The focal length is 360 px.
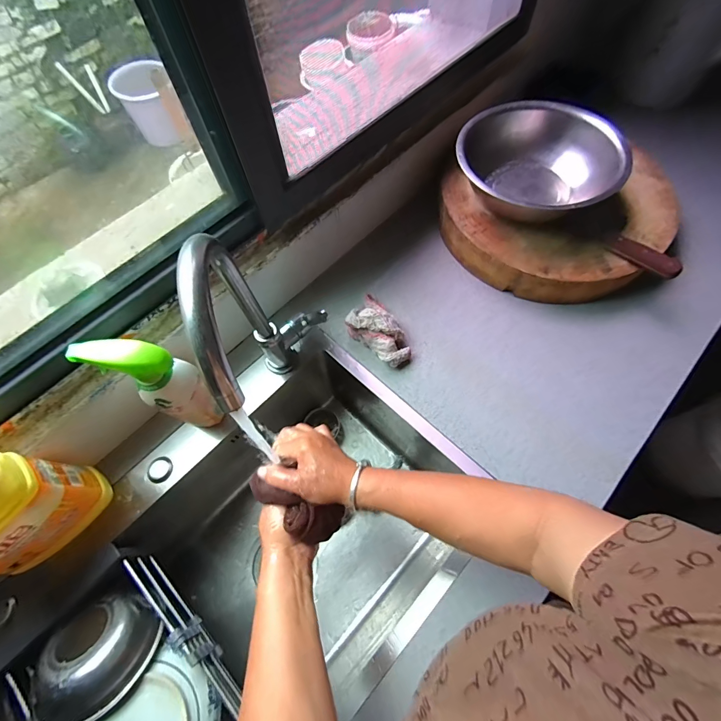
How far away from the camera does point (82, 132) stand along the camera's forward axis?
2082mm

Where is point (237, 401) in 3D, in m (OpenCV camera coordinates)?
(-0.105, 0.035, 0.310)

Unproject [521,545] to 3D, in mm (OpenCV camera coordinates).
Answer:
(154, 177, 346)

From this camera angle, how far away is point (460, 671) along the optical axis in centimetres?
26.1

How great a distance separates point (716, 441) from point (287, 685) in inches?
47.51

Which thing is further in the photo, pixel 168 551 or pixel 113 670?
pixel 168 551

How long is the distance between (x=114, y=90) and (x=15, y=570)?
8.417 feet

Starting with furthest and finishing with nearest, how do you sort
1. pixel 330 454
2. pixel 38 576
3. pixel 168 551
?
pixel 168 551 > pixel 38 576 > pixel 330 454

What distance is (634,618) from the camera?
199 millimetres

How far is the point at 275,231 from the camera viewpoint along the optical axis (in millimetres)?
557

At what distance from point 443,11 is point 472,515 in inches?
41.24

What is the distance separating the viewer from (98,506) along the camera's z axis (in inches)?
20.24

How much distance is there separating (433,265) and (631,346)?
36.6 centimetres

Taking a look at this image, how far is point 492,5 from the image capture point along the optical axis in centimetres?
70.8

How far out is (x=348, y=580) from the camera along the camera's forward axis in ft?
2.194

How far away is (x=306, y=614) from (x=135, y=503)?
33.8cm

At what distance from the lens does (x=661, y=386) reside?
1.876ft

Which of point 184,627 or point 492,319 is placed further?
point 492,319

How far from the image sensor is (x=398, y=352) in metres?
0.592

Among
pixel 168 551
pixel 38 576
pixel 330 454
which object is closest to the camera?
pixel 330 454

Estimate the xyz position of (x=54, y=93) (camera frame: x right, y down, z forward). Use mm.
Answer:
(-1618, -1409, 1914)

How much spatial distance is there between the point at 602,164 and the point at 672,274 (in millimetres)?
219

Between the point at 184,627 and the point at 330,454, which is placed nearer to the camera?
the point at 330,454
